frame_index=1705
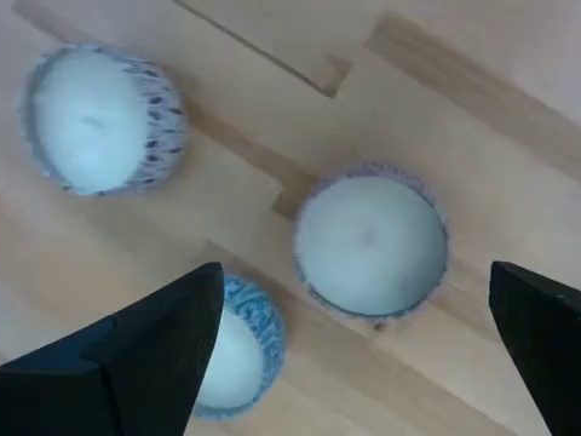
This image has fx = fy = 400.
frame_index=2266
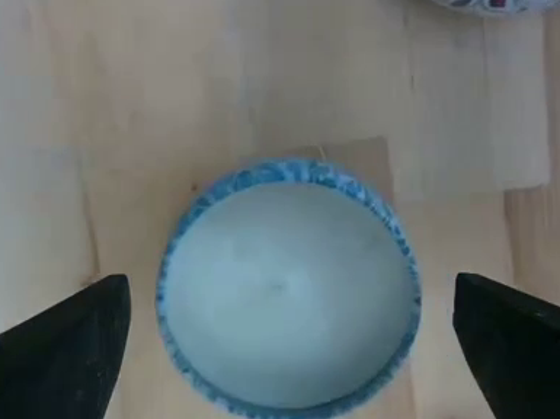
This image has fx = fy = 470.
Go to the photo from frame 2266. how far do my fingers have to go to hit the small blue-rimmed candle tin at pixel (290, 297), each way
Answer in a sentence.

Using the gripper's own axes, the move from the fingertips to the small blue-rimmed candle tin at pixel (290, 297) is 0.003 m left, 0.001 m up and 0.001 m back.

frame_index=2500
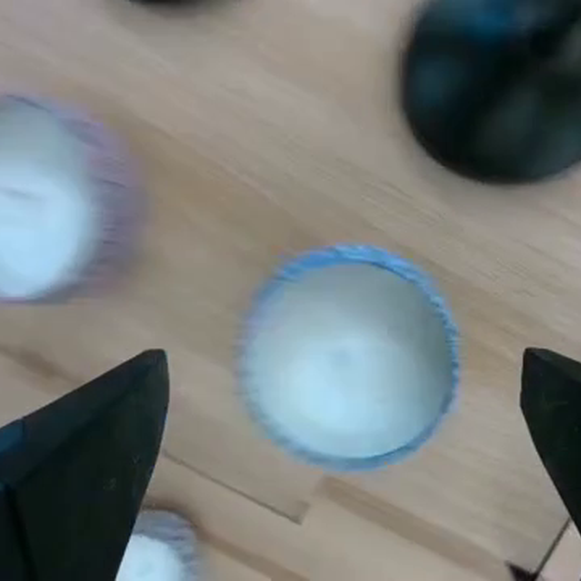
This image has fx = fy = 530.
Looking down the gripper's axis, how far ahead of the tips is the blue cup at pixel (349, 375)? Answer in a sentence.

Depth-wise, along the approach, the blue cup at pixel (349, 375) lies in front of the fingers by 0.030 m.

